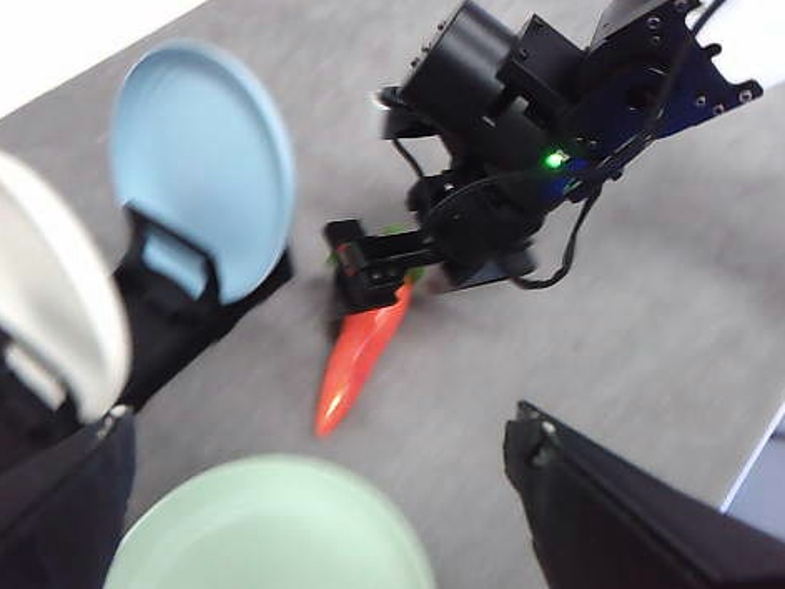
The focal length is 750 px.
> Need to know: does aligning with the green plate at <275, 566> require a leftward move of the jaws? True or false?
True
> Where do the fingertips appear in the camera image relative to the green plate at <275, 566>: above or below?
Above
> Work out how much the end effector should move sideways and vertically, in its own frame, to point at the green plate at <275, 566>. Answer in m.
0.030 m left and 0.263 m down
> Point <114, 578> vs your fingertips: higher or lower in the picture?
Lower
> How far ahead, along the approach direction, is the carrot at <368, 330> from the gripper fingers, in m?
~0.398 m
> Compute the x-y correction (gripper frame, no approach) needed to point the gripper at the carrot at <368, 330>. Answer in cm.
3.4 cm right and 16.2 cm down
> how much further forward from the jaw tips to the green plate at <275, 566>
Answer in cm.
~26.5 cm
